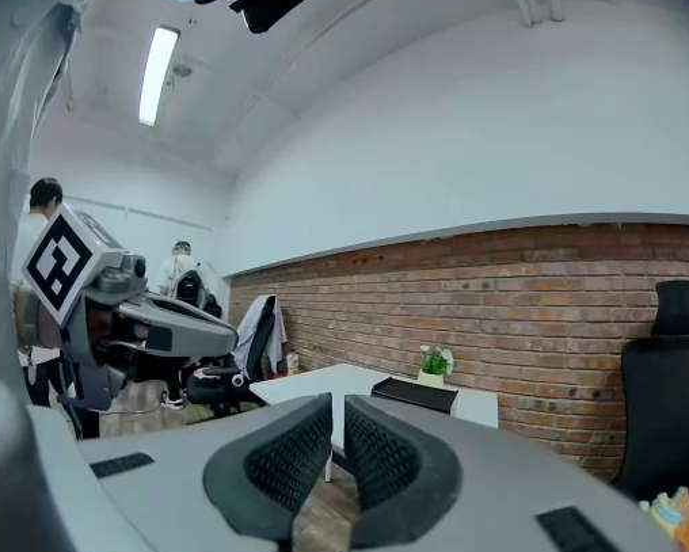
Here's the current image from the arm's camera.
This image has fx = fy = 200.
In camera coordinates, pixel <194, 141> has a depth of 243 centimetres.
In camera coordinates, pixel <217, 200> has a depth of 313 centimetres.
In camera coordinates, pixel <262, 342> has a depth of 154 centimetres.
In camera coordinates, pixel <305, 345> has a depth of 155 centimetres.
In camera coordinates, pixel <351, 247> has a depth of 125 centimetres.
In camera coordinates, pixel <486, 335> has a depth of 78 centimetres.
